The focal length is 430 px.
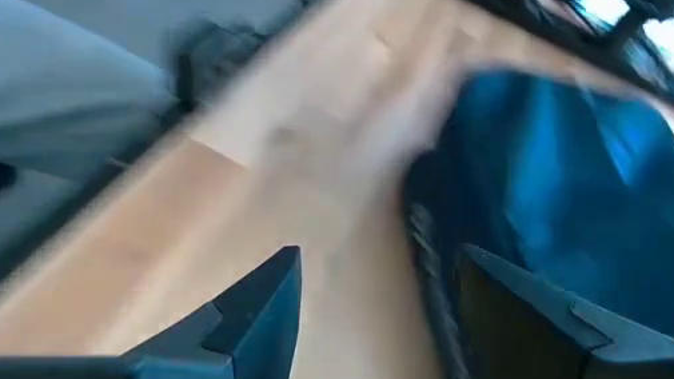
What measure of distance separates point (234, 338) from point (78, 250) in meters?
0.21

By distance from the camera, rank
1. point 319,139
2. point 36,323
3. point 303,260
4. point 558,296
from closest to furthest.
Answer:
point 558,296 < point 36,323 < point 303,260 < point 319,139

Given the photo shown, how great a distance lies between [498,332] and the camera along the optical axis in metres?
0.08

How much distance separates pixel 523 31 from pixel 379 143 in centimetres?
38.4

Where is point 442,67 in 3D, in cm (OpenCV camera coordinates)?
(11.6, -13.3, 47.2)

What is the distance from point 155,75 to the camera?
53.7 cm

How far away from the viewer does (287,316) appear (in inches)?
3.38

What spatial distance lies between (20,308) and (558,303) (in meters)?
0.24

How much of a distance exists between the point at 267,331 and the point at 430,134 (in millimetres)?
341

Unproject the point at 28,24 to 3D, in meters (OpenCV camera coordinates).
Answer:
(-0.340, -0.182, 0.476)

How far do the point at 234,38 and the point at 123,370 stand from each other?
317 millimetres

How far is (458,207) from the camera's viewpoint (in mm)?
277

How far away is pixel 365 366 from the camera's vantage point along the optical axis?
0.789 feet

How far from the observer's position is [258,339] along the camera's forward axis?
0.07m

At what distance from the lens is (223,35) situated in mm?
307

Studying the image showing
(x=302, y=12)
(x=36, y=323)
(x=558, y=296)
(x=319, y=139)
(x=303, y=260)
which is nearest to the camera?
(x=558, y=296)

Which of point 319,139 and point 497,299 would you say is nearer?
point 497,299

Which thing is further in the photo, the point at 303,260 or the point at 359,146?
the point at 359,146

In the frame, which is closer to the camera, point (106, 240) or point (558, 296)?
point (558, 296)

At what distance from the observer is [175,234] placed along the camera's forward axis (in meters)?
0.26

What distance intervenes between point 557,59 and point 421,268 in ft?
1.46

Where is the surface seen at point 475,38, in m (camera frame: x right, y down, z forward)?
(0.176, -0.191, 0.544)

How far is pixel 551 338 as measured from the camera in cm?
6.5
